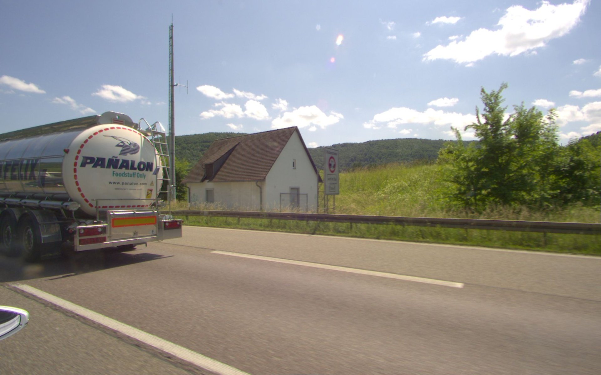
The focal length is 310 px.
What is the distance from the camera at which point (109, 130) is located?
6.66 m

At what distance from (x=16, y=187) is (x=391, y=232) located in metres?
11.0

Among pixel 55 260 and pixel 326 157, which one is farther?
pixel 326 157

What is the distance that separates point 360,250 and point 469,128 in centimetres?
1040

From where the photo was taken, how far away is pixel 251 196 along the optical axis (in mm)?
23356

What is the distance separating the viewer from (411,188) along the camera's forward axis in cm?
2256

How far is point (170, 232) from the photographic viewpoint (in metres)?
7.48

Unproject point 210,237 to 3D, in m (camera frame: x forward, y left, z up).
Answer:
(11.16, 3.30, -1.56)

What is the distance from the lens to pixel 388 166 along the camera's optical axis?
2836cm

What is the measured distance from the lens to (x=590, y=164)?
1364 cm

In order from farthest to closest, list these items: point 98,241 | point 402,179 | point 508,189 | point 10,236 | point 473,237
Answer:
point 402,179 > point 508,189 > point 473,237 > point 10,236 > point 98,241

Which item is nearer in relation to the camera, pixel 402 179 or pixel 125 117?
pixel 125 117

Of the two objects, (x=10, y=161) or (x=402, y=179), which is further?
(x=402, y=179)

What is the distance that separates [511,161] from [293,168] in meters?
15.0

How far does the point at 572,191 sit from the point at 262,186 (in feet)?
56.9

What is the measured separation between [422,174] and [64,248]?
22.2 m

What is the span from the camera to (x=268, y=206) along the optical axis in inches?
889

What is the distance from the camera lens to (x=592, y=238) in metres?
8.25

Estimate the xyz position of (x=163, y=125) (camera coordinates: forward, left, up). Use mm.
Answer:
(8168, 3651, 1735)

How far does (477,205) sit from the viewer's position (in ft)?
49.8

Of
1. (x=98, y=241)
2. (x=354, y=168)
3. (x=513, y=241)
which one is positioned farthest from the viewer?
(x=354, y=168)

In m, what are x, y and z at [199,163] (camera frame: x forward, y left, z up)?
(29.27, 9.67, 2.69)

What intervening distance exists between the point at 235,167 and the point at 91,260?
18358 millimetres
